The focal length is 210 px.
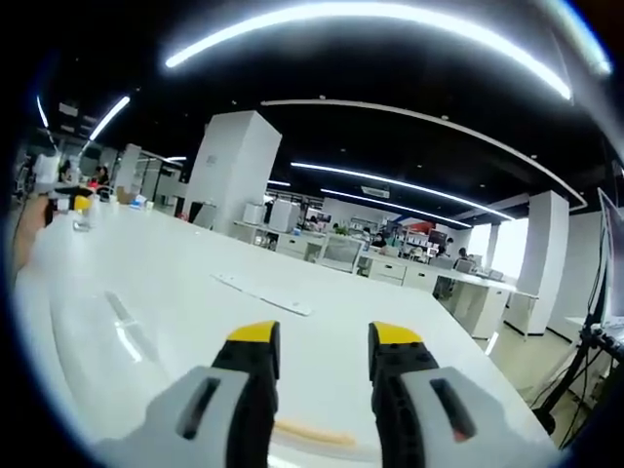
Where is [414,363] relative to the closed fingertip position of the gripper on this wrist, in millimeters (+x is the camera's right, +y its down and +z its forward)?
(23, -7, -66)

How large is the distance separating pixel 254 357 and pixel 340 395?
21.0 cm

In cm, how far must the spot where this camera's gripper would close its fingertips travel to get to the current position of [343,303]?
46.4

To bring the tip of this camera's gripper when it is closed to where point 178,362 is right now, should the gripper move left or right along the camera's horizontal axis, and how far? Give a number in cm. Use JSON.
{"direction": "left", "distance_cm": 18.9}

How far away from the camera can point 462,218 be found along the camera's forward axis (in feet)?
14.469

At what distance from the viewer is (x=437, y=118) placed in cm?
193.1

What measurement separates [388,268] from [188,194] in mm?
3411

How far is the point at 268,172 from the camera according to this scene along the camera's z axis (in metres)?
3.654

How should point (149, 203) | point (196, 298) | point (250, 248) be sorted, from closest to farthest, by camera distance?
point (196, 298), point (250, 248), point (149, 203)

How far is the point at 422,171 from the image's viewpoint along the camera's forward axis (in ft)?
12.132

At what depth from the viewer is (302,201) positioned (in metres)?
5.029

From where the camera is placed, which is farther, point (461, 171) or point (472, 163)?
point (461, 171)

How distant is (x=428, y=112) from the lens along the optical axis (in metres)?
2.049

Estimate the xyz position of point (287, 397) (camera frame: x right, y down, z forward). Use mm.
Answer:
(-43, 187, 181)

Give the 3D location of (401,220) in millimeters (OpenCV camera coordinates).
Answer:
(1821, -362, 4641)

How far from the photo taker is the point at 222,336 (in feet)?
0.860

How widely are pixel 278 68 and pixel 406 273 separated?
116.70 inches

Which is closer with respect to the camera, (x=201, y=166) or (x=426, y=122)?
(x=426, y=122)

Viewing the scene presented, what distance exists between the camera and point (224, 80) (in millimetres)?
2111

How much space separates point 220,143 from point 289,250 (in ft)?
7.231

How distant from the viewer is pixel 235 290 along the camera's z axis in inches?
18.16

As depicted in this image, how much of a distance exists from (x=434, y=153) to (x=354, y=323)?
343.3 cm

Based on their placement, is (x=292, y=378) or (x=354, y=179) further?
(x=354, y=179)

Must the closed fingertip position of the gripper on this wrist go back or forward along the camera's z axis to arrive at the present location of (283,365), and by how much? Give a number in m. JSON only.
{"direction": "forward", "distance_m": 0.115}

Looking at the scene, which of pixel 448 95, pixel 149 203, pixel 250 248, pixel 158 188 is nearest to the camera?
pixel 250 248

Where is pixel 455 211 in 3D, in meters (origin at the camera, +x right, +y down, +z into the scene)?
(3.300, -0.628, 4.393)

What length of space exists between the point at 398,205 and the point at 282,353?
4.805 meters
